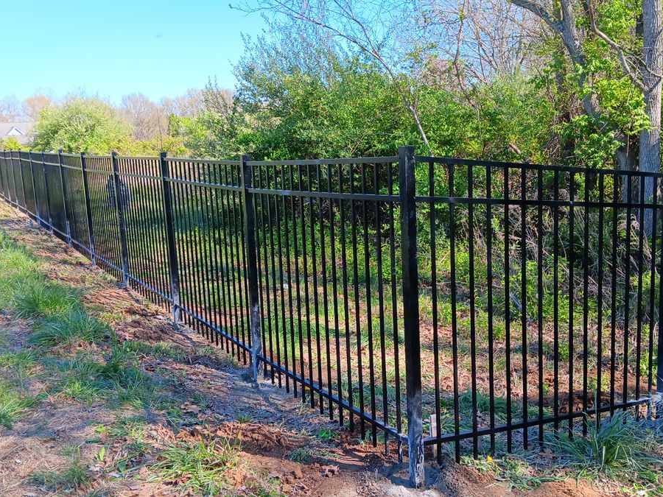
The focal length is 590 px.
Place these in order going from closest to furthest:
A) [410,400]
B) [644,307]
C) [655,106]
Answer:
[410,400] < [644,307] < [655,106]

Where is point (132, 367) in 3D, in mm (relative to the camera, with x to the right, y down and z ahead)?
(-1560, 933, 4699)

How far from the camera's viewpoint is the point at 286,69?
39.1 ft

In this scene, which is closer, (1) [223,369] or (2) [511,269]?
(1) [223,369]

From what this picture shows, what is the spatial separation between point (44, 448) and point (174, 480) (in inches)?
35.3

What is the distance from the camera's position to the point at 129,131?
1360 inches

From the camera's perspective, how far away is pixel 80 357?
4795 mm

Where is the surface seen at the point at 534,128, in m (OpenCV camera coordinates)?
(3.66, -2.17, 10.60)

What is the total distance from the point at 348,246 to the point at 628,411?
6768mm

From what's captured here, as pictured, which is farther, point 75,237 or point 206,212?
point 75,237

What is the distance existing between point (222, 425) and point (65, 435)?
3.05 ft

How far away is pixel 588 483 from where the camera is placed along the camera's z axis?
305 centimetres

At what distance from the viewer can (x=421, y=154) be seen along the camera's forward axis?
1092 cm

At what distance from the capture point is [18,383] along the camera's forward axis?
4249 millimetres

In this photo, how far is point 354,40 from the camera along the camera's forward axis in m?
10.8

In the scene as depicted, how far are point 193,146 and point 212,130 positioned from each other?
102cm

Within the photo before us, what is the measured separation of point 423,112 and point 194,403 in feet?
26.9

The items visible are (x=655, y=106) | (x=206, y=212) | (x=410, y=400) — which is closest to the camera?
(x=410, y=400)

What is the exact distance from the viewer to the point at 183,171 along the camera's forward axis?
5.41 m

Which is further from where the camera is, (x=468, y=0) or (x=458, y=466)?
(x=468, y=0)

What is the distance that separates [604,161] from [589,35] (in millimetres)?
2210

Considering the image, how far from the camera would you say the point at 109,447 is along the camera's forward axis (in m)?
3.44

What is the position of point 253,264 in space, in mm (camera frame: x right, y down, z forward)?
(-592, 124, 4539)
